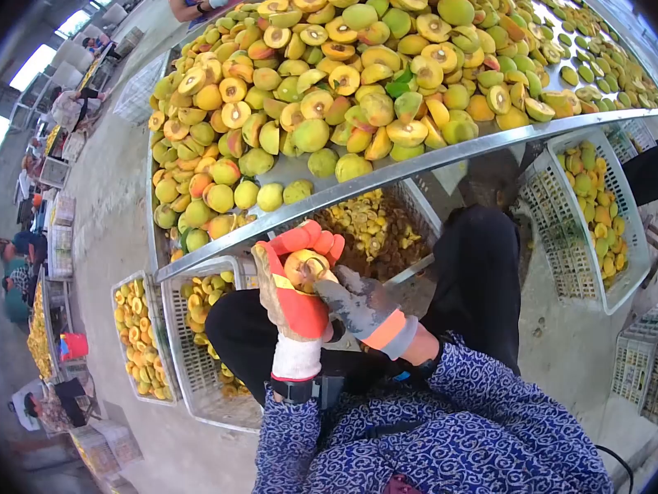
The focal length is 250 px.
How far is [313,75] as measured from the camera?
1.223 ft

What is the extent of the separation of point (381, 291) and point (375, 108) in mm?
273

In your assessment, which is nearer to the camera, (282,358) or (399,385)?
(282,358)

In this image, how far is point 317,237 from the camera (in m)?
0.316

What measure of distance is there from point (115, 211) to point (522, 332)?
7.401 ft

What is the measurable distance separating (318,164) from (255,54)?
0.275 m

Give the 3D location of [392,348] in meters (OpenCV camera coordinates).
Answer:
(0.077, 0.124, 0.287)

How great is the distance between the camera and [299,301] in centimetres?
29.9

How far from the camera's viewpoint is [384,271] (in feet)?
2.342

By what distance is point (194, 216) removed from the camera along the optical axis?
0.477m

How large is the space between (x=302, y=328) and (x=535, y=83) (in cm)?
64.0

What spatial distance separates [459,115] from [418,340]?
39.4 cm

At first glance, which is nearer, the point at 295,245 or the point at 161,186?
the point at 295,245

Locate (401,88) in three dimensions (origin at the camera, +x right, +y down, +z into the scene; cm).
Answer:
(11.5, -25.7, 34.1)

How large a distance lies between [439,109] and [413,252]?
0.423 meters

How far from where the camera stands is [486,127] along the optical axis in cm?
39.4

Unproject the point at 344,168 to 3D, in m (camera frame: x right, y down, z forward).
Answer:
(0.026, -0.136, 0.422)

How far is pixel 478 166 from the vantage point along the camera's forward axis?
732 mm

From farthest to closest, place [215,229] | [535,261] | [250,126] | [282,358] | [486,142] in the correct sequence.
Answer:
[535,261]
[215,229]
[250,126]
[486,142]
[282,358]

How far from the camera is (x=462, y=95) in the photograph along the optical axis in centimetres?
37.0

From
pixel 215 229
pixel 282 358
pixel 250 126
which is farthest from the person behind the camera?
pixel 215 229

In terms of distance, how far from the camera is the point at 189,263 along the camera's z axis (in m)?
0.470

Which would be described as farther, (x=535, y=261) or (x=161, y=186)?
(x=535, y=261)
